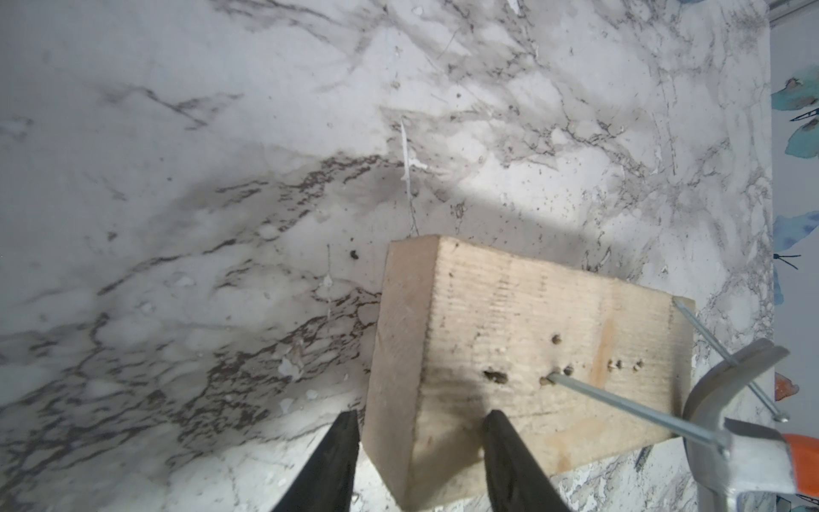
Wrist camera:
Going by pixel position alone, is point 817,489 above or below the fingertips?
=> Below.
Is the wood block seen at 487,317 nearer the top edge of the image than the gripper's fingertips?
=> Yes.
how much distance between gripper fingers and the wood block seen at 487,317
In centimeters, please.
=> Roughly 4.1 cm.
